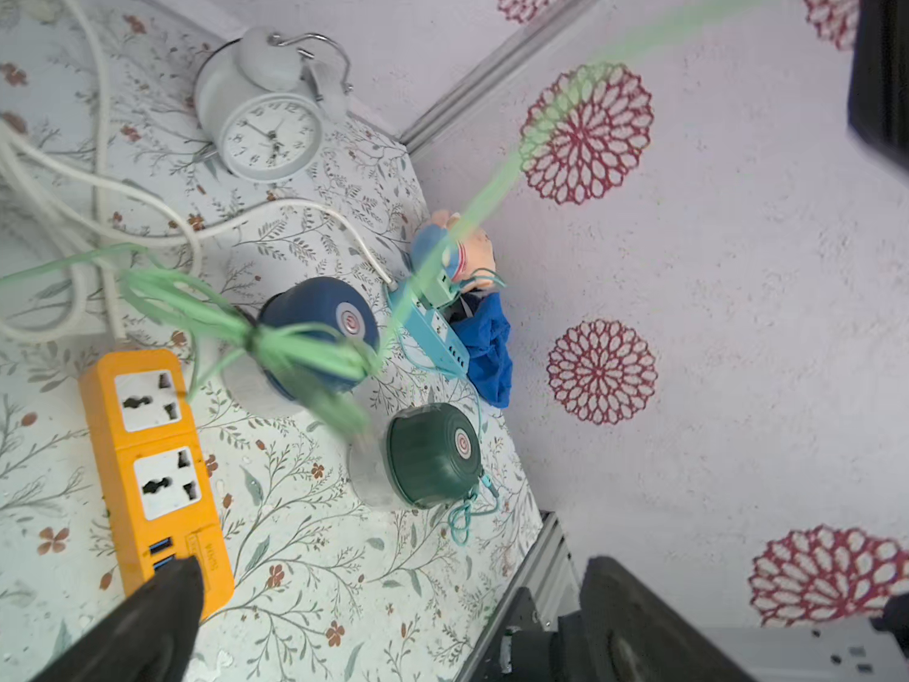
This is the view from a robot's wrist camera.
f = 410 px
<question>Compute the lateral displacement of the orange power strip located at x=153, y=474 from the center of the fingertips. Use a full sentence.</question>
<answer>Seen from the wrist camera, the orange power strip located at x=153, y=474 is offset from the fingertips by 14.7 cm to the left.</answer>
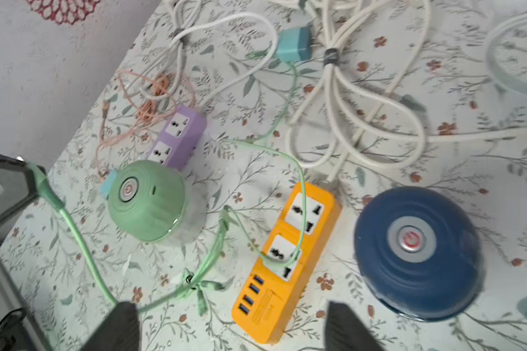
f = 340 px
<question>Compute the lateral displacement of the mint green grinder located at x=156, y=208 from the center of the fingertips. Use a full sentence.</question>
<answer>Seen from the wrist camera, the mint green grinder located at x=156, y=208 is offset from the fingertips by 8.7 cm to the left.</answer>
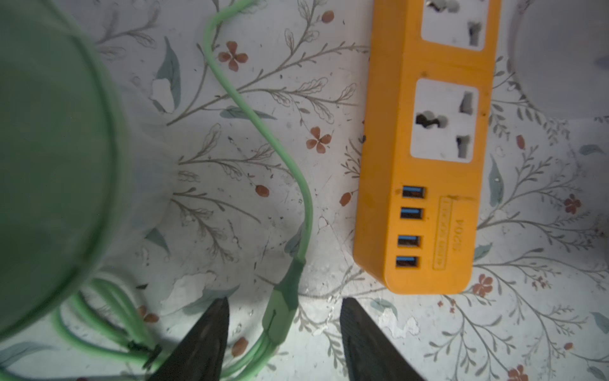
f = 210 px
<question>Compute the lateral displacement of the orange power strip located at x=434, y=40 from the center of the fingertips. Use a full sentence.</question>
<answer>Seen from the wrist camera, the orange power strip located at x=434, y=40 is offset from the fingertips by 6.4 cm to the right.</answer>
